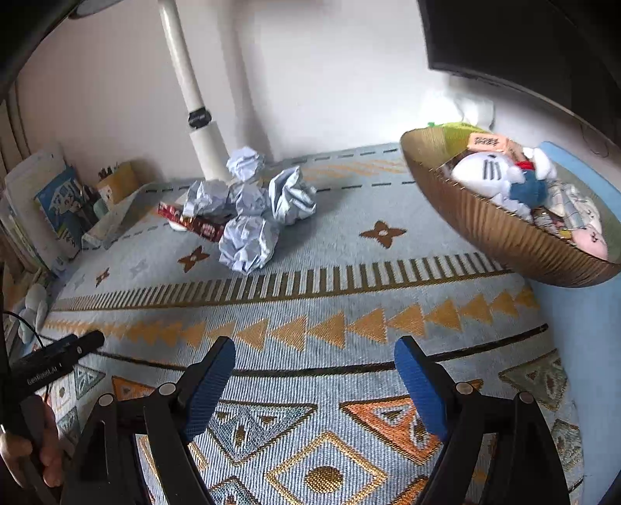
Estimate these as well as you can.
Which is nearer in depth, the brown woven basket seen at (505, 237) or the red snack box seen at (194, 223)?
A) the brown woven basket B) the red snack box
A

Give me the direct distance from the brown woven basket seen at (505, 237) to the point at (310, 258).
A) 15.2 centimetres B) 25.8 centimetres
A

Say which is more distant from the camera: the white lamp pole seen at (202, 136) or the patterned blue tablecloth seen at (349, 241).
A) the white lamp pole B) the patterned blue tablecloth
A

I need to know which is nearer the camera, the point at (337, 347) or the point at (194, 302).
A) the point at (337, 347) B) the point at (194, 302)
A

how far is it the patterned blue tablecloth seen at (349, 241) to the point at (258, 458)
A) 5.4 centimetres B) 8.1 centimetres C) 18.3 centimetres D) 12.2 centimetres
C

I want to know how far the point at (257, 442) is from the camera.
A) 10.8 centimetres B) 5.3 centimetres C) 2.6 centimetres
A

